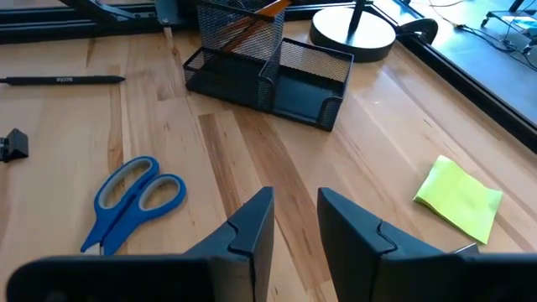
Ignoring left-right and up-down, how far ahead of the fingers along the approach axis is the dark pen seen at (15, 80), in centimeters?

Around 25.7 centimeters

Teleop check: in the wrist view, should I jog up or down to line up with the dark pen seen at (15, 80), and how far, in centimeters?

Up 1.8 centimeters

How far sideways must you move the gripper to be aligned with the dark pen seen at (15, 80), in centimeters?

Left 34.0 centimeters

